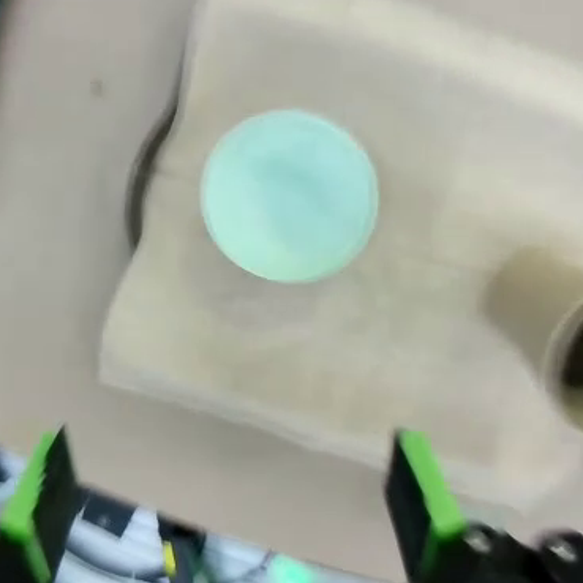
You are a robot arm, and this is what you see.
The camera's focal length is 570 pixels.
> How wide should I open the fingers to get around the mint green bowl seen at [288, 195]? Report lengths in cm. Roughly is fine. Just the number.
12
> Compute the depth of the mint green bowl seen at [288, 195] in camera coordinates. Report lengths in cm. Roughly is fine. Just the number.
39
